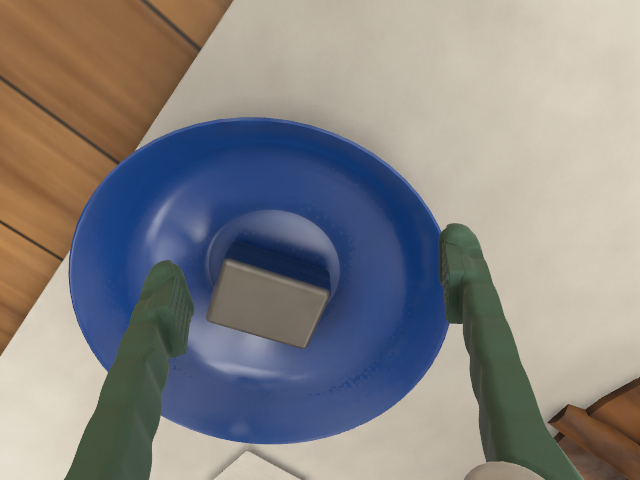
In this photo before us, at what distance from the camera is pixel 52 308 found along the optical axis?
1.202ft

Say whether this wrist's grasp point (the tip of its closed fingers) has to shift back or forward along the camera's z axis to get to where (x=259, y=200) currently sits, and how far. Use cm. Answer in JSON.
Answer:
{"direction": "forward", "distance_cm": 13.5}

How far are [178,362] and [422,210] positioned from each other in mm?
277

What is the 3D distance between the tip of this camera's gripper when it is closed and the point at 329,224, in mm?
149

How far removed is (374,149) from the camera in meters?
0.31

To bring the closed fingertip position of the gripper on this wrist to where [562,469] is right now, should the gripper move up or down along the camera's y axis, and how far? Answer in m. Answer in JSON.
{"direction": "down", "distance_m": 0.028}

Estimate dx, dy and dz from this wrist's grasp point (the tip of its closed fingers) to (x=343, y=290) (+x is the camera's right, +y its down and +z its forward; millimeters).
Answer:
(28, 36, 175)

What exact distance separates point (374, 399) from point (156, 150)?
283 mm

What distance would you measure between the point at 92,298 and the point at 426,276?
0.904 feet

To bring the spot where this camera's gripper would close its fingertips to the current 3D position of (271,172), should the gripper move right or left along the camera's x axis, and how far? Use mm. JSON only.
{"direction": "left", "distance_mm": 37}

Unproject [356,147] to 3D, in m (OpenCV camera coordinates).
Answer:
(0.024, -0.060, 0.226)

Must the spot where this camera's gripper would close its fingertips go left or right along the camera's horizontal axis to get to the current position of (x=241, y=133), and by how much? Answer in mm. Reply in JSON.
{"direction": "left", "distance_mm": 50}

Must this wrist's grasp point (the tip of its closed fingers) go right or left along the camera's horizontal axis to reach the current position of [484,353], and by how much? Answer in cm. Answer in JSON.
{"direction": "right", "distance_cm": 5.0}

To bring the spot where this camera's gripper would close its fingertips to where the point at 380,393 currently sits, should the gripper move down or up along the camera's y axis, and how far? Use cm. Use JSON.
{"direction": "down", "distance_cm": 13.0}

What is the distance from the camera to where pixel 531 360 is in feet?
1.32

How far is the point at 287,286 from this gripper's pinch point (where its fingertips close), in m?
0.13

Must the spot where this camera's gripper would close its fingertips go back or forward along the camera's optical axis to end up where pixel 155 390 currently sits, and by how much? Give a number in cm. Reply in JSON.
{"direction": "back", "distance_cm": 6.1}

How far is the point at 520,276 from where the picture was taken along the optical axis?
0.36 m

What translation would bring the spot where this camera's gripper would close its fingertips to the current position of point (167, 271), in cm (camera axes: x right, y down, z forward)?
(-6.6, -0.1, -1.5)

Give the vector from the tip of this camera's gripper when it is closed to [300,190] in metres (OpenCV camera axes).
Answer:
(-0.013, -0.058, 0.127)
